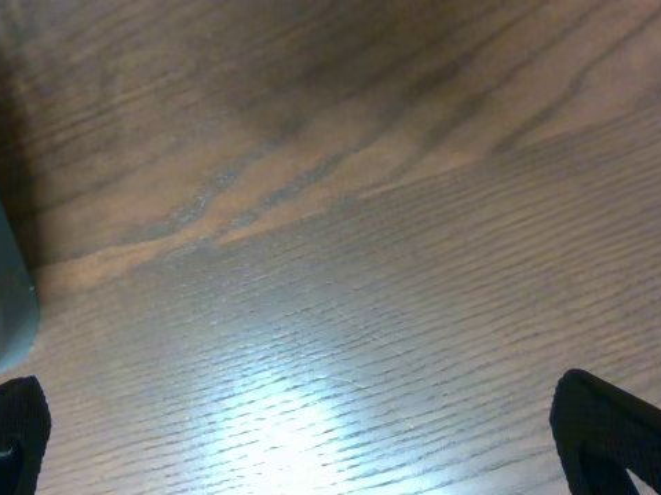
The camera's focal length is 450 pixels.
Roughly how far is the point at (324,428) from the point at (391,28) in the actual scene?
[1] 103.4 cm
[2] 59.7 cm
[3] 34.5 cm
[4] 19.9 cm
[4]
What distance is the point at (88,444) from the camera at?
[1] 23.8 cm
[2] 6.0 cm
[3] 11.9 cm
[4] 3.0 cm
[1]
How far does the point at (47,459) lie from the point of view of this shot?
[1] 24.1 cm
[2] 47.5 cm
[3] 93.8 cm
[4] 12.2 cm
[1]
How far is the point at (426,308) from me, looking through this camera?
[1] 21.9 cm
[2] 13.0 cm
[1]
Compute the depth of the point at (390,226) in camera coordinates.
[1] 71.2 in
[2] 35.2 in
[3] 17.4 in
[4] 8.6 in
[4]
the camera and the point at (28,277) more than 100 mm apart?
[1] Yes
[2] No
[1]
